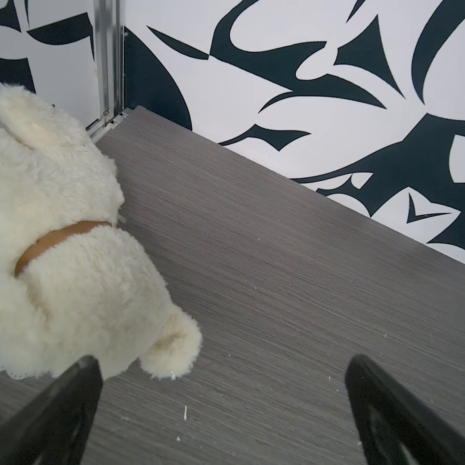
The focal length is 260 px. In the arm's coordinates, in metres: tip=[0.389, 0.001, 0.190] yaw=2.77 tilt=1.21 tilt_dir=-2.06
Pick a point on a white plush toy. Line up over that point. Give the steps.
White plush toy: at (84, 299)
Where the gripper would land: (155, 427)
Gap right in the picture ≈ -0.068 m
Gap up in the picture ≈ 0.052 m
Picture right, in the arm's axes = (cos(yaw), sin(yaw)) = (cos(2.77), sin(2.77)) = (-0.932, 0.363)
Picture up, in the arm's axes = (-sin(yaw), cos(yaw)) = (-0.363, -0.932)
Move = gap right * picture right + gap up * picture up = -0.068 * (-0.932, 0.363) + 0.052 * (-0.363, -0.932) = (0.045, -0.073) m
Goal = tip + move = (0.389, 0.001) + (0.045, -0.073) = (0.434, -0.072) m
Length of the move = sqrt(0.045^2 + (-0.073)^2) = 0.086 m
Lined up before moving (within 0.02 m)? 0.086 >= 0.02, so no
